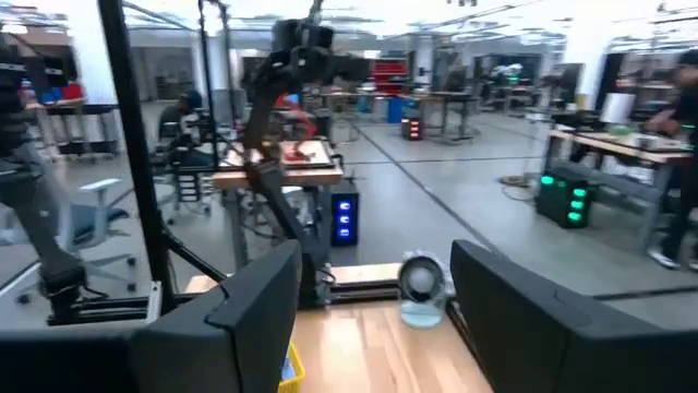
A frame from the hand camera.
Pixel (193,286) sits 3.3 feet from the camera.
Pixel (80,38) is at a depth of 14.7 feet.
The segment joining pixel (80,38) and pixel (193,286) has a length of 16.7 feet.
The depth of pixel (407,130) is 21.1 feet.
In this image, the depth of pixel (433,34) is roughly 17.8 feet.
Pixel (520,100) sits 18.6 feet from the camera.
